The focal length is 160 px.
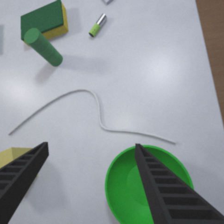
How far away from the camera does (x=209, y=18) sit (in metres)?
1.103

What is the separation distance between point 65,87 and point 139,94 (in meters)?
0.153

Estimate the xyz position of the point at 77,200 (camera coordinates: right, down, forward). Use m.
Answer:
(-0.060, 0.152, 0.274)

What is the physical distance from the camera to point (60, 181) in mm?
288

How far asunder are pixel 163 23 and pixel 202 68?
11.7 cm

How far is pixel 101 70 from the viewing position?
12.74 inches

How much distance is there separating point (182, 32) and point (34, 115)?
333 mm

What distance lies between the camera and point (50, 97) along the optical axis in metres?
0.336

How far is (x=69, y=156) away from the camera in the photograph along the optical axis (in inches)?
11.65

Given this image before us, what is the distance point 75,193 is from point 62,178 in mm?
36

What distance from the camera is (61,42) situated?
1.197 feet

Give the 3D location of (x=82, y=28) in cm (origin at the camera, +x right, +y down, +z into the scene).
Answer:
(-6.7, -18.7, 36.0)

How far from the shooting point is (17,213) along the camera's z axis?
293 mm

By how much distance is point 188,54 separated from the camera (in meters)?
0.291

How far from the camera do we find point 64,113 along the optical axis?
0.319m

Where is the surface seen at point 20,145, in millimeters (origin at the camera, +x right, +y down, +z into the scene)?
(-190, 69, 325)
